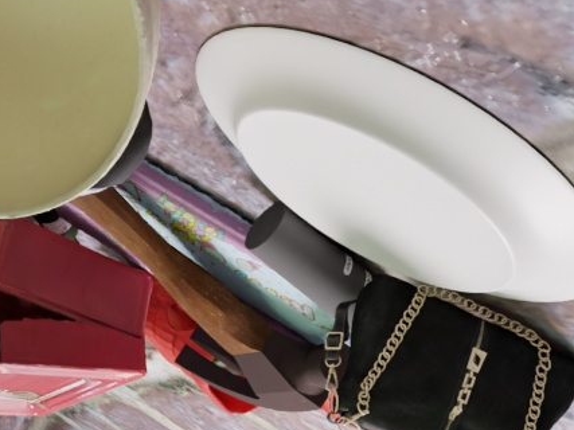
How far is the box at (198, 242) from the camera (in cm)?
74.6
